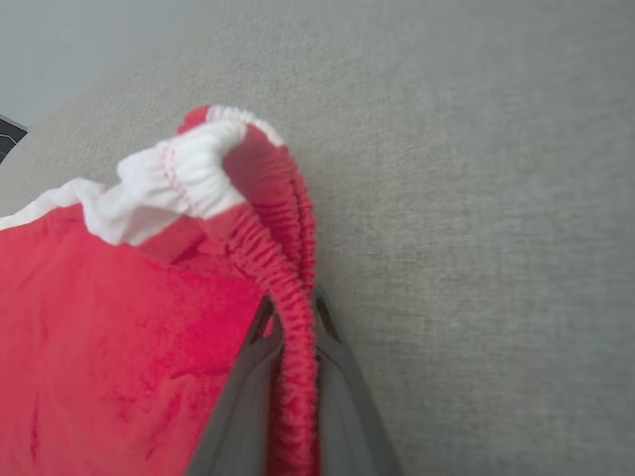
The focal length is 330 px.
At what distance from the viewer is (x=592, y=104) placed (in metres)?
0.096

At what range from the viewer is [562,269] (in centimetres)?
8.6

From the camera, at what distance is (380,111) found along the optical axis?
0.128 m

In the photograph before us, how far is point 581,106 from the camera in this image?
0.097 metres

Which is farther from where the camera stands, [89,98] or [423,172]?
[89,98]

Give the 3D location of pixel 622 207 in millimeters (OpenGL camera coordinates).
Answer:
(75, 7, -85)

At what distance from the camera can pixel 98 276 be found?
0.539 feet

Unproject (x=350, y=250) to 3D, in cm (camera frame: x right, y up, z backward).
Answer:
(1.1, -0.5, -11.3)

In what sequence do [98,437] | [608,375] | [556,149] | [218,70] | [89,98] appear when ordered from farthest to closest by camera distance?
1. [89,98]
2. [218,70]
3. [98,437]
4. [556,149]
5. [608,375]

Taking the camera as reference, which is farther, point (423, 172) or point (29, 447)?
point (29, 447)

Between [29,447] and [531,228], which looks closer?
[531,228]

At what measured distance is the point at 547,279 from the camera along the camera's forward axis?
0.086m

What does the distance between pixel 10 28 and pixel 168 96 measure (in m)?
0.637

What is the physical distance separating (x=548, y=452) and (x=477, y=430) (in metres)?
0.015

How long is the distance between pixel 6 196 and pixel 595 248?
510 millimetres

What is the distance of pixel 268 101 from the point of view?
162 millimetres

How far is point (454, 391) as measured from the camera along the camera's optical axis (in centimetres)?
8.7

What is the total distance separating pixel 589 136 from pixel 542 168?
0.014 meters

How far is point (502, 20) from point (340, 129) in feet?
0.209

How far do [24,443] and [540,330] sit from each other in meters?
0.226

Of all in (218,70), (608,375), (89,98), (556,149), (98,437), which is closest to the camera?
(608,375)

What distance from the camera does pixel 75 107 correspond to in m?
0.335

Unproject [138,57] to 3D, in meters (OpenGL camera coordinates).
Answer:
(-0.161, 0.163, -0.288)
